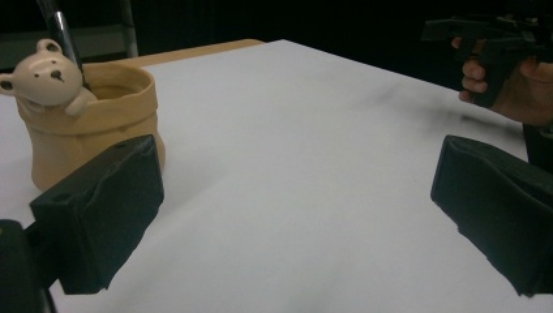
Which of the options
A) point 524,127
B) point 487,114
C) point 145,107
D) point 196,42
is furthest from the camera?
point 196,42

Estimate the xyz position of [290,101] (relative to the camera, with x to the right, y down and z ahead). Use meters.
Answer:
(0.019, -0.078, 0.397)

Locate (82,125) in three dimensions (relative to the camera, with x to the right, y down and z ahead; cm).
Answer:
(-11.0, -1.8, 16.0)

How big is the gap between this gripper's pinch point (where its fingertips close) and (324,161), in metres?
0.176

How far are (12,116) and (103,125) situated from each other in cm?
18.3

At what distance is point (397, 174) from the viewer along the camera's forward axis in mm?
283

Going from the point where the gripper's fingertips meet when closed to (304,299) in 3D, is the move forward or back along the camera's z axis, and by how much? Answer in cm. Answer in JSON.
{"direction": "forward", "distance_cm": 5.0}

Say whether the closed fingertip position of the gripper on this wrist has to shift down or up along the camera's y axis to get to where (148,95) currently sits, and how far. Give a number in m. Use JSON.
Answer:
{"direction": "up", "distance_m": 0.042}

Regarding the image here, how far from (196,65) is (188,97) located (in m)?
0.120

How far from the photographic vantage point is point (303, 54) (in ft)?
2.034

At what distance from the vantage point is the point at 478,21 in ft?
1.187

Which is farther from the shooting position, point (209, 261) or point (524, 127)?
point (524, 127)

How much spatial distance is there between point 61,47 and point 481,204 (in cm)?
20.1

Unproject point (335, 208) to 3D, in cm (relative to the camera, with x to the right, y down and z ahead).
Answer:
(4.8, 4.2, 23.0)

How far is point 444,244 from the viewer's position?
21.2cm

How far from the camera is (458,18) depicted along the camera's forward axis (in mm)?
377

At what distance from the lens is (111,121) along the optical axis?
169 mm

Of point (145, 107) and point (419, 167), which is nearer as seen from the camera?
point (145, 107)

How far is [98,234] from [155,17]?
243.9cm

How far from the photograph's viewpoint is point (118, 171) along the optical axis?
67 millimetres

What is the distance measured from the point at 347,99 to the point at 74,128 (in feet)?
1.182

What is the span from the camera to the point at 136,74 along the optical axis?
0.209m

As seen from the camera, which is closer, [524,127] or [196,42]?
[524,127]

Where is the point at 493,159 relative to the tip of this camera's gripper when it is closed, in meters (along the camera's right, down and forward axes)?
(0.044, -0.001, -0.042)

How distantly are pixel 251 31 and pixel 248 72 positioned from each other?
95.6 cm

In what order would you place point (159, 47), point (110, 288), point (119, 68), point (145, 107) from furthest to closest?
point (159, 47) > point (119, 68) > point (145, 107) > point (110, 288)

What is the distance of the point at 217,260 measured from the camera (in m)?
0.175
